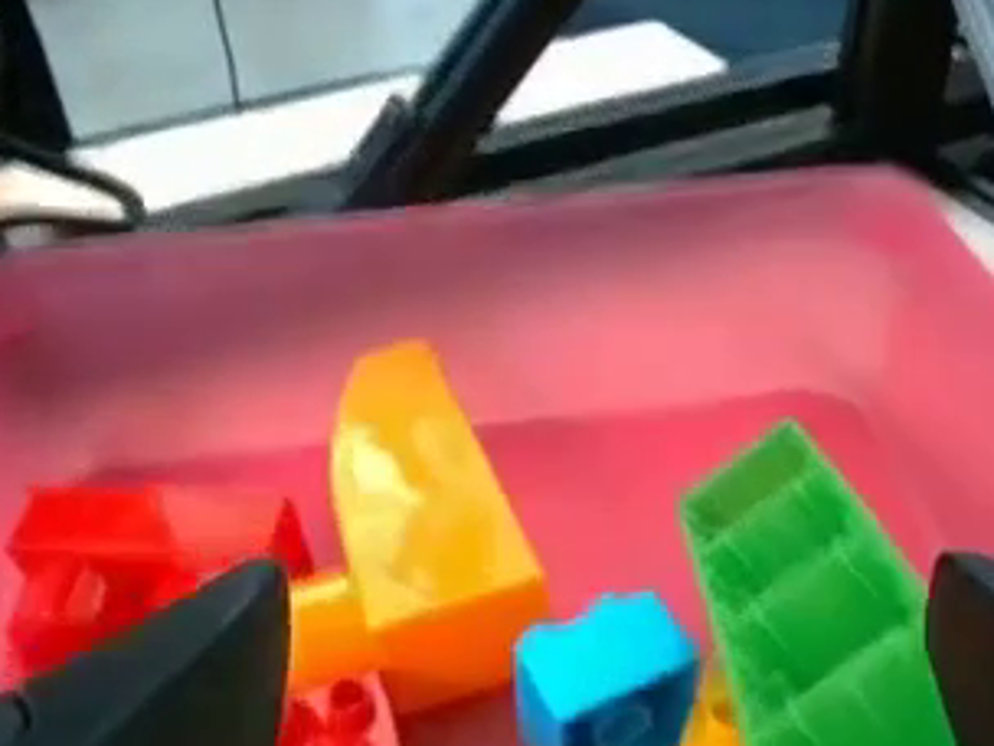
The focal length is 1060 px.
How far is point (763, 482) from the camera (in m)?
0.194
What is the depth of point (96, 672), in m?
0.078
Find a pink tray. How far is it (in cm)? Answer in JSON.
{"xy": [652, 319], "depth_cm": 30.2}
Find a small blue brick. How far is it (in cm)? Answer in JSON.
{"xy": [609, 665], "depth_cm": 20.5}
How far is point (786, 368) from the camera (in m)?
0.308
